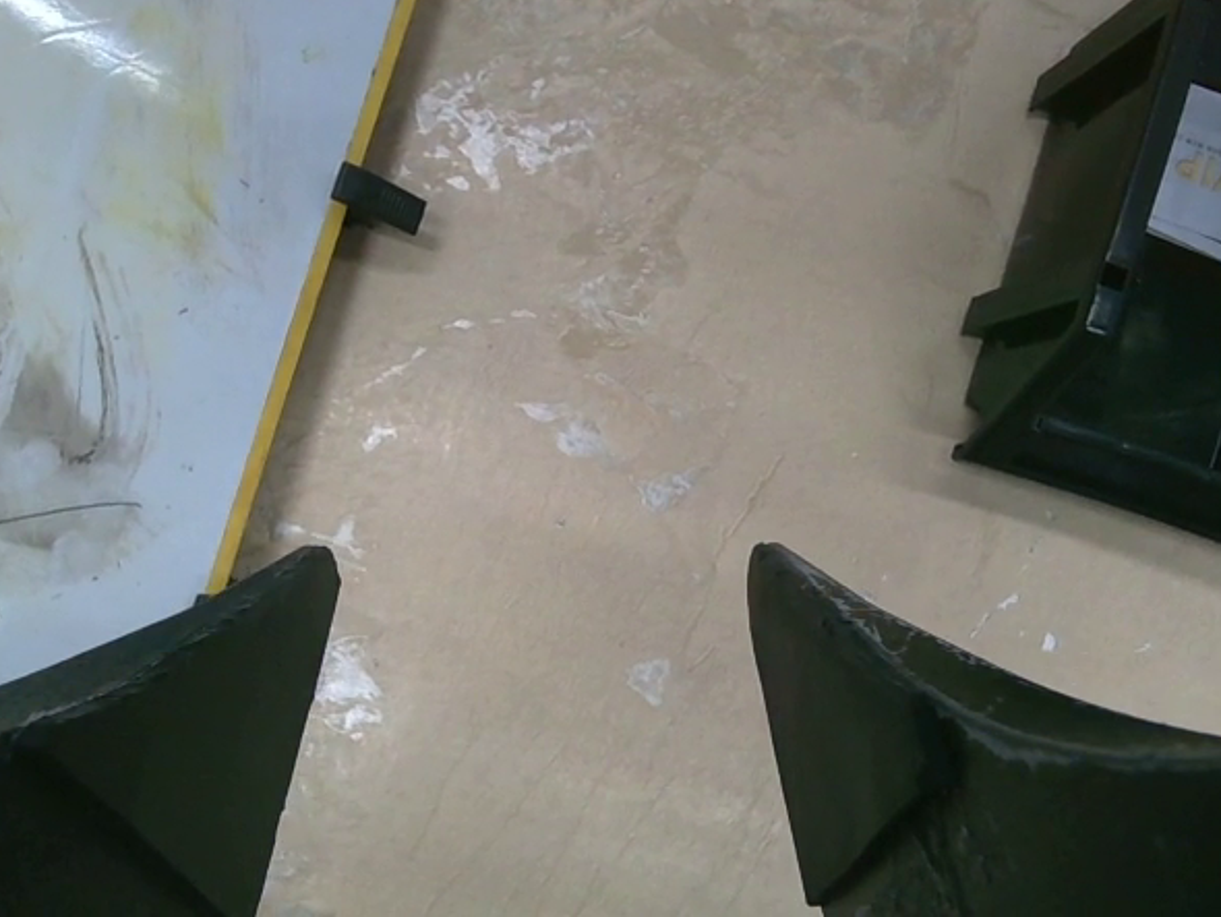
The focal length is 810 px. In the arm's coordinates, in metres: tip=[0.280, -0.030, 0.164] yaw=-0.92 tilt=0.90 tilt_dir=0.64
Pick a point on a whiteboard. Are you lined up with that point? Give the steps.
Whiteboard: pixel (143, 94)
Spot straight below the gripper: (549, 523)
Gap right in the image ≈ -0.119 m
Gap up in the image ≈ 0.129 m
Image right, in the arm's axes = (cos(yaw), sin(yaw)) = (cos(-0.92), sin(-0.92)) = (0.606, -0.796)
Image up, in the arm's axes = (-sin(yaw), cos(yaw)) = (0.796, 0.606)
Move = gap right * image right + gap up * image up = -0.119 * (0.606, -0.796) + 0.129 * (0.796, 0.606) = (0.031, 0.173) m
Goal = tip + move = (0.280, -0.030) + (0.031, 0.173) = (0.311, 0.143) m
Length of the move = sqrt(0.031^2 + 0.173^2) = 0.176 m
Lined up (within 0.02 m)? 0.176 >= 0.02, so no
